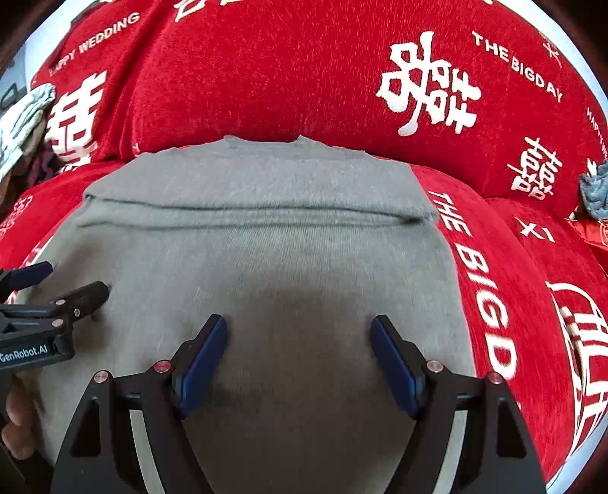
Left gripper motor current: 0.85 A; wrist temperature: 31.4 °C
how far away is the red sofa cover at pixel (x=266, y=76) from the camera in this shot About 27.8 cm.
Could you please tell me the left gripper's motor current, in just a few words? It is 0.85 A.
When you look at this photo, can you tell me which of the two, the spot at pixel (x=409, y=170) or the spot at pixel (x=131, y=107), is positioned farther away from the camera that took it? The spot at pixel (x=131, y=107).
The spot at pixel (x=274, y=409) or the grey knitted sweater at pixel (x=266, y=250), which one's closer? The spot at pixel (x=274, y=409).
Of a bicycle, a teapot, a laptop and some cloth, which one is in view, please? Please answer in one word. Cloth
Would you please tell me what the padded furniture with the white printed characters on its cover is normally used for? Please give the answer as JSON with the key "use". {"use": "sitting or resting on"}
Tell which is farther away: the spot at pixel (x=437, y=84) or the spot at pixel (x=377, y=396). The spot at pixel (x=437, y=84).
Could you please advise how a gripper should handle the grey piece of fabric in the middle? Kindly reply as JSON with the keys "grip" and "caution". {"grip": "pinch the fabric gently at its edges or along a fold", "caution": "move slowly so that it does not snag, stretch or bunch up"}
